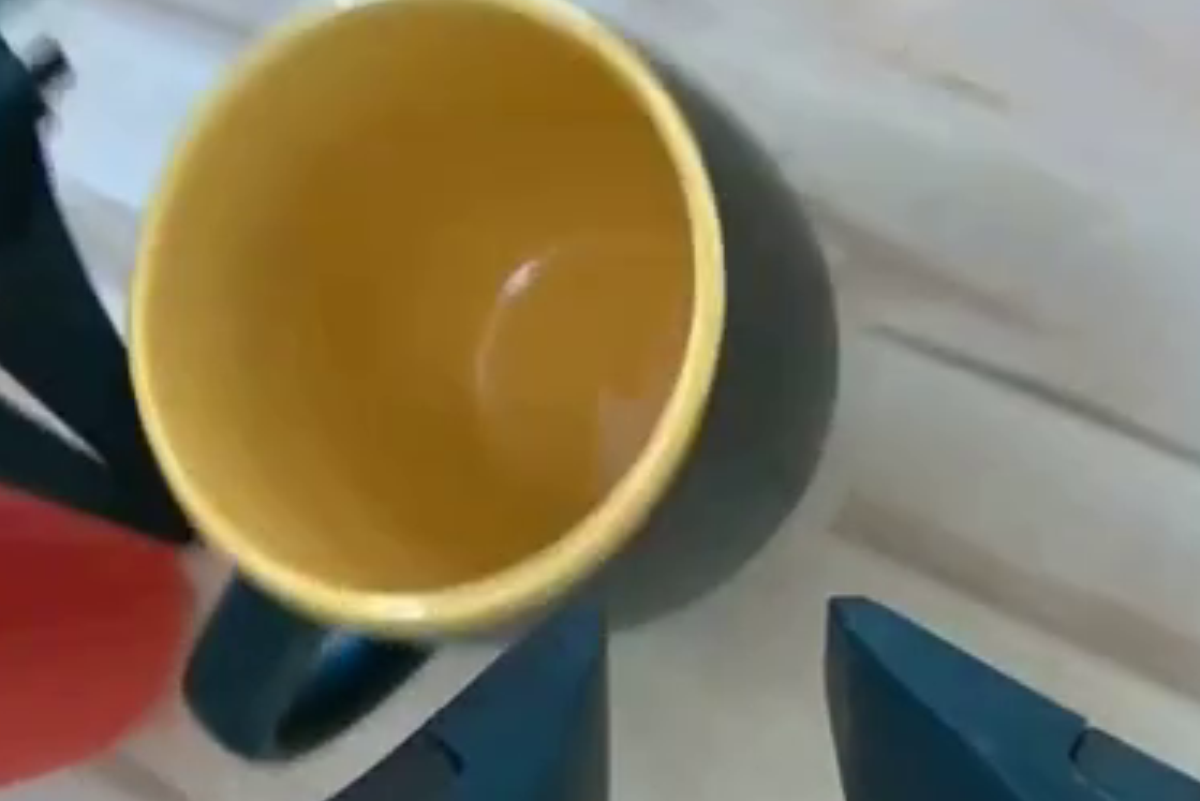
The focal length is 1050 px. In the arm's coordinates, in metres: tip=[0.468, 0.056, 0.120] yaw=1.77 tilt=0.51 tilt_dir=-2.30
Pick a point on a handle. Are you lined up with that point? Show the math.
Handle: at (287, 677)
Going straight down, the gripper lands at: (880, 574)
Offset right in the picture ≈ -0.081 m
Offset up in the picture ≈ -0.013 m
Picture right, in the arm's axes = (cos(yaw), sin(yaw)) = (cos(1.77), sin(1.77)) = (-0.198, 0.980)
Picture up, in the arm's axes = (-sin(yaw), cos(yaw)) = (-0.980, -0.198)
Move = offset right × picture right + offset up × picture up = -0.081 × (-0.198, 0.980) + (-0.013) × (-0.980, -0.198) = (0.029, -0.077) m
New position = tip + move = (0.468, 0.056) + (0.029, -0.077) = (0.497, -0.021) m
Distance to move = √(0.029² + (-0.077)²) = 0.082 m
Lined up (within 0.02 m)? 0.082 ≥ 0.02, so no
